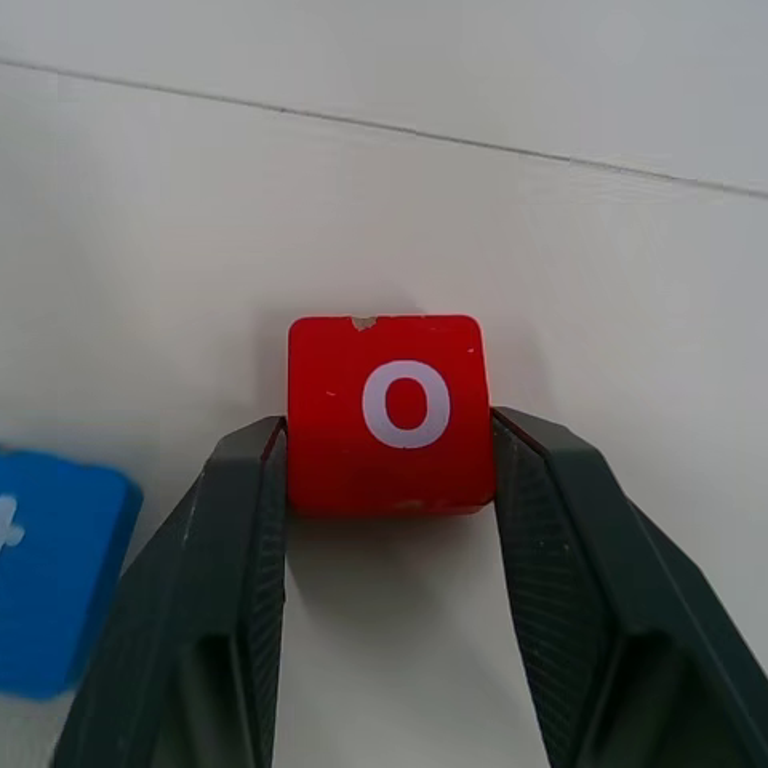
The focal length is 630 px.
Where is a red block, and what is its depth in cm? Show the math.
Position in the image: (388, 396)
Opposite edges: (289, 417), (489, 414)
Apparent size = √((489 - 289)² + (417 - 414)²) = 200 px
Real size ≈ 3.1 cm
Distance from the camera = focal length × real size / apparent size = 630 × 3.1 / 200 = 9.8 cm
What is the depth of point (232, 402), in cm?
12.0
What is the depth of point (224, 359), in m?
0.12
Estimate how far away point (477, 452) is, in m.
0.10
